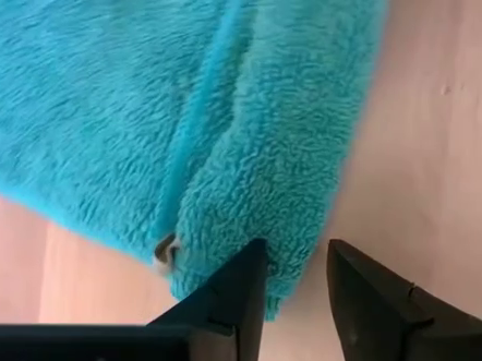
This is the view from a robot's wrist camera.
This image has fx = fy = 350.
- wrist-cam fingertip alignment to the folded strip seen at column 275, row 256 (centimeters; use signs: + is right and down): (-0.6, -0.2)
